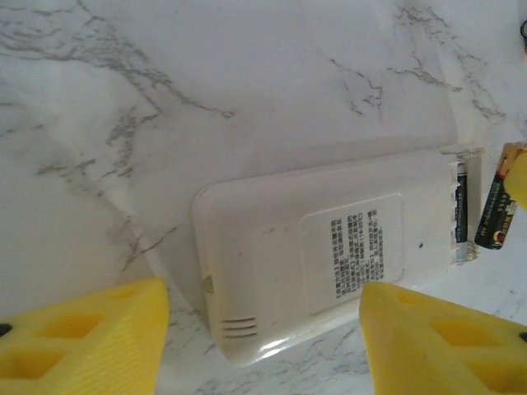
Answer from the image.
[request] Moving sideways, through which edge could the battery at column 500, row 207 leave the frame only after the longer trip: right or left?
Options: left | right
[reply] left
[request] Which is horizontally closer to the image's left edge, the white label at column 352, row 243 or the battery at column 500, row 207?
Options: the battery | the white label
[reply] the white label
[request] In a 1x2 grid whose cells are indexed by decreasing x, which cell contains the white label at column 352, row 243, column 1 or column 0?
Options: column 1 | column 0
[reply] column 0
